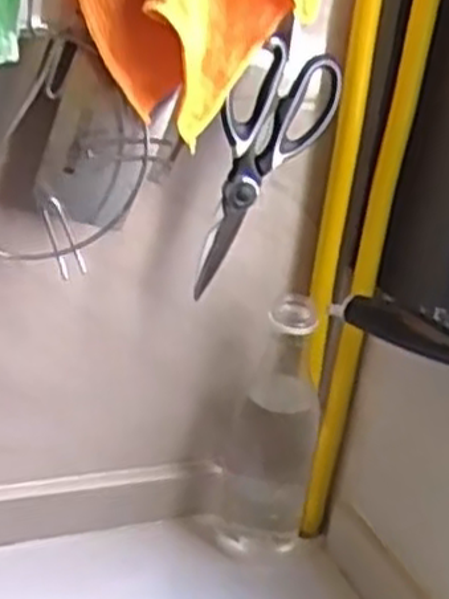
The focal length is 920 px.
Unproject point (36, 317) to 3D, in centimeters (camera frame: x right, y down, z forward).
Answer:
(-14.8, 1.4, 71.6)

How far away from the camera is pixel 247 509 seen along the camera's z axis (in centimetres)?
86.0

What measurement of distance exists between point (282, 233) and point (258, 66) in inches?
7.61

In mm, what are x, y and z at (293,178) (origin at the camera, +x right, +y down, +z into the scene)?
(57, -101, 763)

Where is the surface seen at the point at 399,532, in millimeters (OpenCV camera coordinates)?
(171, 227, 904)

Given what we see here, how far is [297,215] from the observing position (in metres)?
0.788

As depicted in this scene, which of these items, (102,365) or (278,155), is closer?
(278,155)

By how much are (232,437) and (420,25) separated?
381 mm

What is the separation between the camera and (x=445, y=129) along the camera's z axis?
0.705m

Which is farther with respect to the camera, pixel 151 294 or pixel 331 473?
pixel 331 473

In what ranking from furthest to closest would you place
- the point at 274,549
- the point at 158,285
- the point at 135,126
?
the point at 274,549, the point at 158,285, the point at 135,126

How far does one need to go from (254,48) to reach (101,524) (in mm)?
448

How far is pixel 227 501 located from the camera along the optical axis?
0.868 metres

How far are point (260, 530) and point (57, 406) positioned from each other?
0.220 m

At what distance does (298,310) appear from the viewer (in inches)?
29.36

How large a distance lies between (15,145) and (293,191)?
246 millimetres

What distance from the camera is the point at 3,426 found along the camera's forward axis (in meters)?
0.772

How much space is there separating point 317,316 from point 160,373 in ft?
0.520

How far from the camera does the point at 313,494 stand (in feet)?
2.844

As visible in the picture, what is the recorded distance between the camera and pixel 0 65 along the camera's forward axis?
1.855 feet

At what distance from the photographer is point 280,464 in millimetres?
817

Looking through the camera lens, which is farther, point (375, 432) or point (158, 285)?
point (375, 432)

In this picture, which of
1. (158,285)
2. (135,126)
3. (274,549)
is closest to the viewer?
(135,126)
